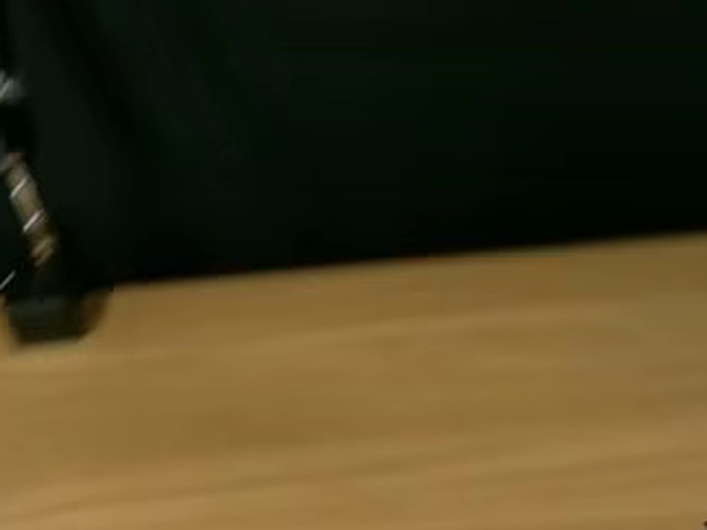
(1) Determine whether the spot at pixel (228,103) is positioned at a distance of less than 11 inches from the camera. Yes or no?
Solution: No
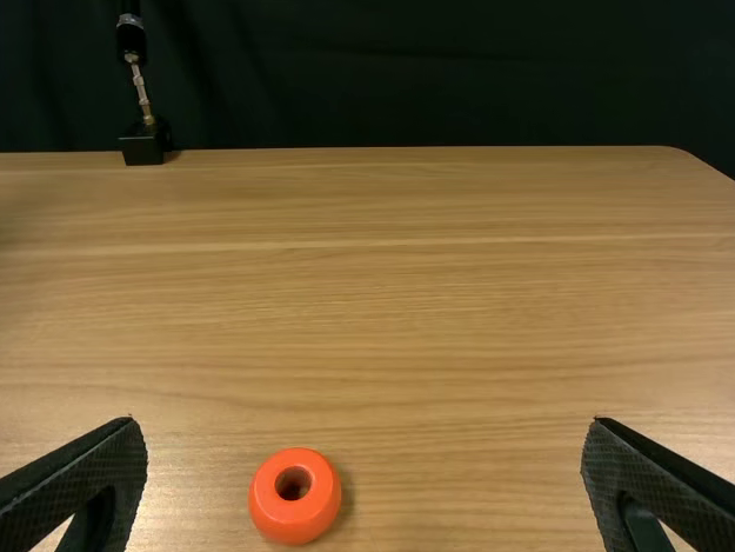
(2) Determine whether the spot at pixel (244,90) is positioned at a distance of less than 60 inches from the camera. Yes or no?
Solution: Yes
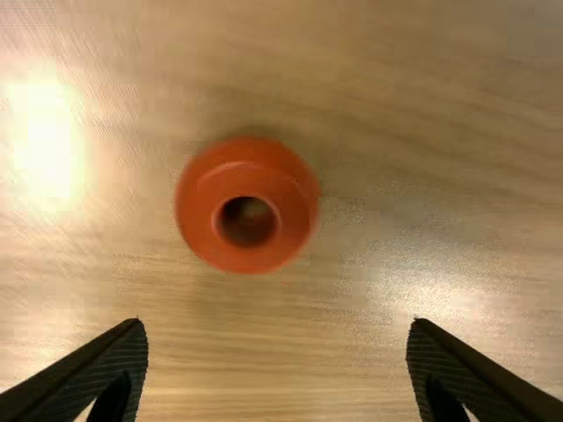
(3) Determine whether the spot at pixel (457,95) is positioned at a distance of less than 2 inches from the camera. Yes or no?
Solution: No
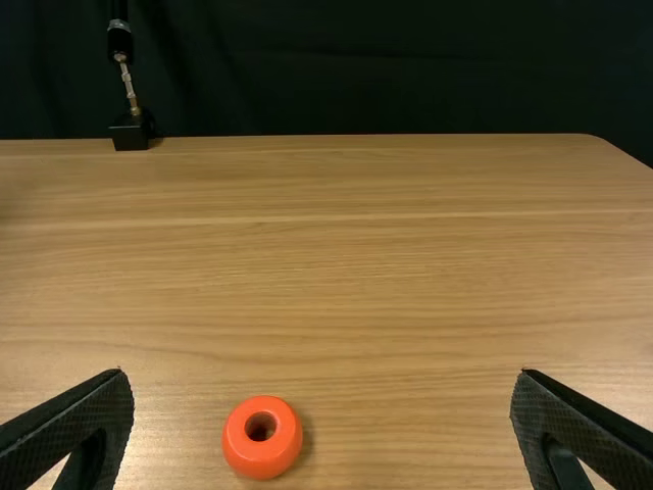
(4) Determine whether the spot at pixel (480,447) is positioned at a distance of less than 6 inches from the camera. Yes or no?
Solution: No
